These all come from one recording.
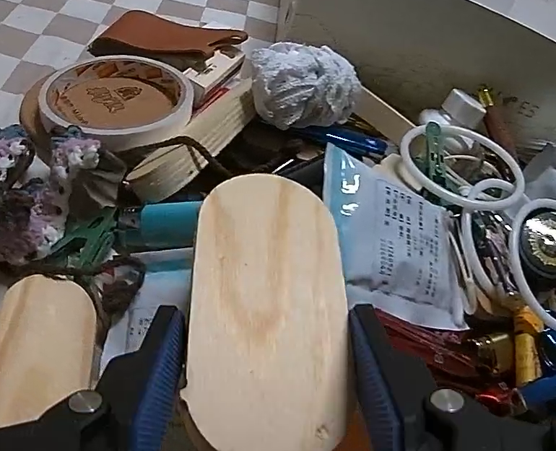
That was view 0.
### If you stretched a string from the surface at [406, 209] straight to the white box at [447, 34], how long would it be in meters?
0.153 meters.

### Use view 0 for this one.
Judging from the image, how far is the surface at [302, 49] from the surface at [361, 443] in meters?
0.191 meters.

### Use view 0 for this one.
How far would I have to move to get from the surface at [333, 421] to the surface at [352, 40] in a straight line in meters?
0.250 meters.

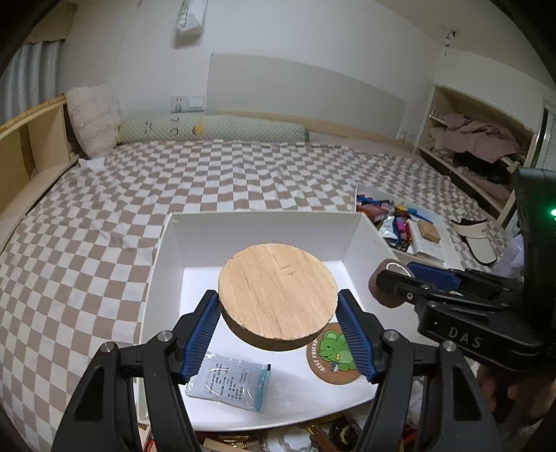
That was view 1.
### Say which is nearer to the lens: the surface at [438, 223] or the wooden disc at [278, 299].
The wooden disc at [278, 299].

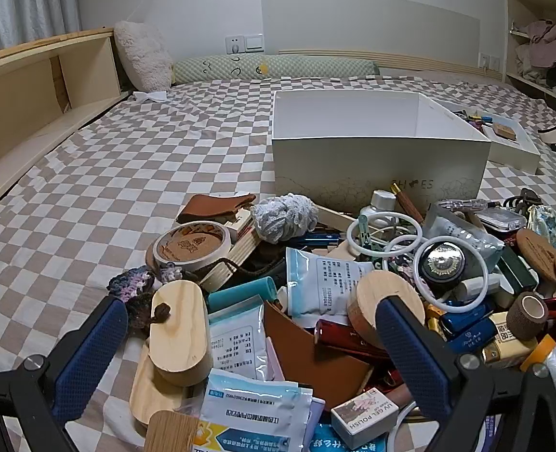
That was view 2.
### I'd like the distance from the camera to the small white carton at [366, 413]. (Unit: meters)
0.166 meters.

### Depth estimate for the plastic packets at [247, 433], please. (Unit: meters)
0.145 meters.

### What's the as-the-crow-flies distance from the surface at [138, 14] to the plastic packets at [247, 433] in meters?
1.508 meters.

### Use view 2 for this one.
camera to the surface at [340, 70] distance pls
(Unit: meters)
1.097 meters.

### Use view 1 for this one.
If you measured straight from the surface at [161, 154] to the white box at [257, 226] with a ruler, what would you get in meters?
0.608 meters.

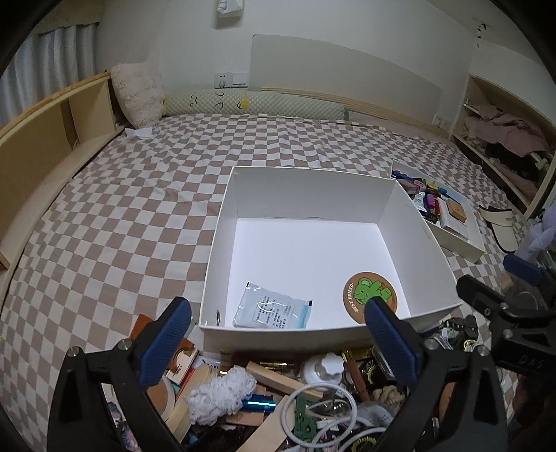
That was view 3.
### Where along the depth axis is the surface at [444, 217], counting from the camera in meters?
0.447 meters.

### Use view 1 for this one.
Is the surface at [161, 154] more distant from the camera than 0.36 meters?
Yes.

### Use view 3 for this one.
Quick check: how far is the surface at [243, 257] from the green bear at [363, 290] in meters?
0.204 meters.

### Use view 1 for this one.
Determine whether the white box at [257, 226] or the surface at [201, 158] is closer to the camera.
The white box at [257, 226].

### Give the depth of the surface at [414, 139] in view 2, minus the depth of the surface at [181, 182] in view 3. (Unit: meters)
-0.154 meters.

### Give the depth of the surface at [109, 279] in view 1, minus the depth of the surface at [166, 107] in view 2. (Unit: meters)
-0.508 meters.

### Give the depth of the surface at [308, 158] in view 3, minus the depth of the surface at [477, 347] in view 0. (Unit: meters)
0.394 meters.

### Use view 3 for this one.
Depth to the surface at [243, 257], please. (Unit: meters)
0.354 meters.

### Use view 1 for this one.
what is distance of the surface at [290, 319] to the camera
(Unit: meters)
0.097 meters.

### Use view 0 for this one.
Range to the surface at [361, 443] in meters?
0.158 meters.

